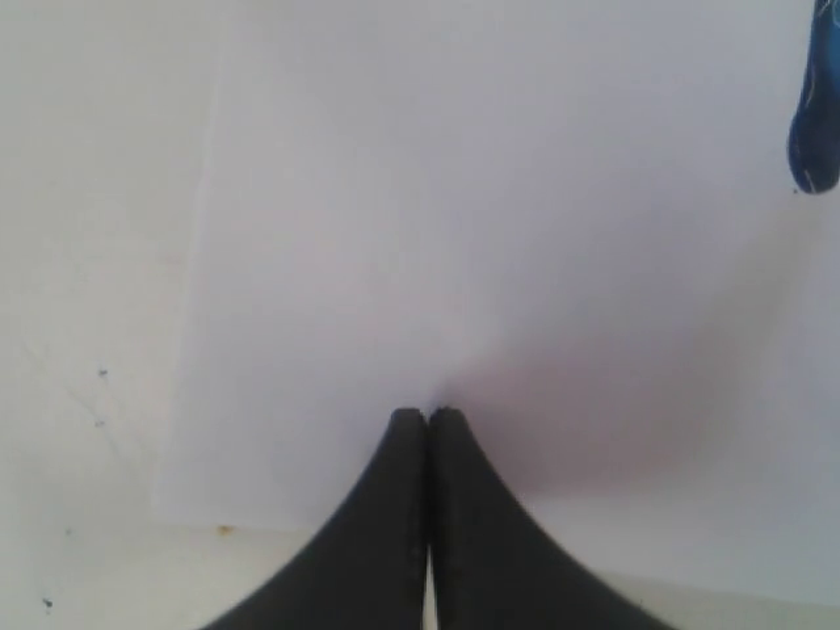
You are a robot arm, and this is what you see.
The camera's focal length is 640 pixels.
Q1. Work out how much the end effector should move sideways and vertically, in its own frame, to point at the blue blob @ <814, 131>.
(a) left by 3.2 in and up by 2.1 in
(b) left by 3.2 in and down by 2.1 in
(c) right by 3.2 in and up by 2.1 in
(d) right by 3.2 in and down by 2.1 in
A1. c

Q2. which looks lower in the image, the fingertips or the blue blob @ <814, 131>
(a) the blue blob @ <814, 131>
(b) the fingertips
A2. b

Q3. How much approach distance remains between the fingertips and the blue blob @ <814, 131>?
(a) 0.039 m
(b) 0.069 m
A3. a

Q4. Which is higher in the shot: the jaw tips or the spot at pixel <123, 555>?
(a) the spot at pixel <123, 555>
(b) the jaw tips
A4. b

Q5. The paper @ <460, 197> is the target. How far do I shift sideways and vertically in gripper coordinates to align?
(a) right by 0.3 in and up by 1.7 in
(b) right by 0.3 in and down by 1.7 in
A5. a

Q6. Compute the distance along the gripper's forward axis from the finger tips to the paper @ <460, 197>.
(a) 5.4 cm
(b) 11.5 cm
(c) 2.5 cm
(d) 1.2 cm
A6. c

